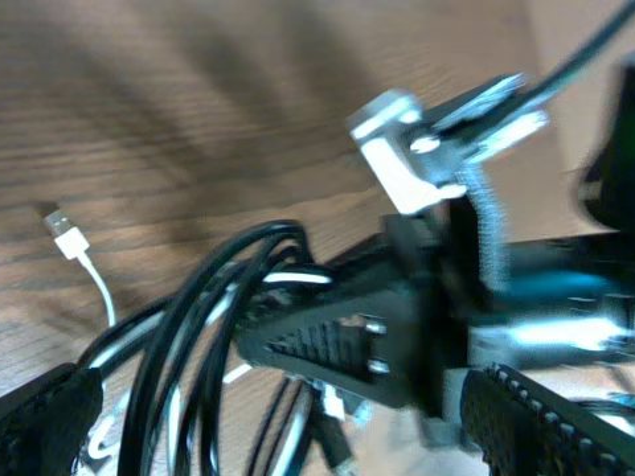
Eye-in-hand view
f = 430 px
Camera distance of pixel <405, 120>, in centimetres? 15.0
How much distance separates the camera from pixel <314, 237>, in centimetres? 35.9
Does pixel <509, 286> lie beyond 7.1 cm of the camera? Yes
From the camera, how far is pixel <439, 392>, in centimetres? 16.1
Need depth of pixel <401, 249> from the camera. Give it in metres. 0.189
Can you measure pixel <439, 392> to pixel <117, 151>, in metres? 0.222
